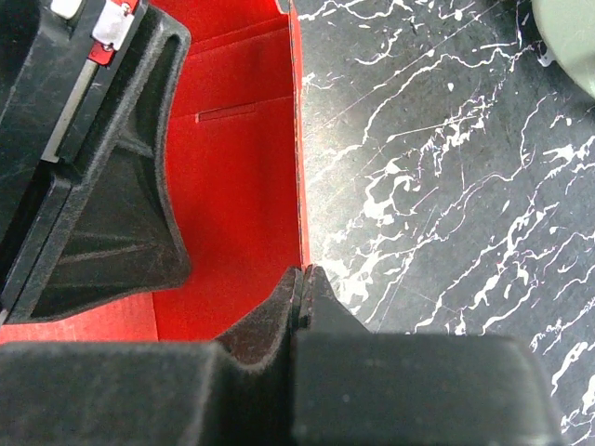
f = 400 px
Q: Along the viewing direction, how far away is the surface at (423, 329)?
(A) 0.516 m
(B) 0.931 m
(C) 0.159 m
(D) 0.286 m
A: D
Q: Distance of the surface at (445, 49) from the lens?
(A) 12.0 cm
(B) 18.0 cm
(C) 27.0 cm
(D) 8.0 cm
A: C
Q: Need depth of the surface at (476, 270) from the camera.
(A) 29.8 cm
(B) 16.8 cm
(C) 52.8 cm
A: A
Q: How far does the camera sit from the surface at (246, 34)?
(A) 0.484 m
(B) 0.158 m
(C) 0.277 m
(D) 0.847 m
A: B
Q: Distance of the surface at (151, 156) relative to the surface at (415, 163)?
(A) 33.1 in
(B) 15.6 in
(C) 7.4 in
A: C
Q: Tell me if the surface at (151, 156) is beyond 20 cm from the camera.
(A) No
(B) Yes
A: A
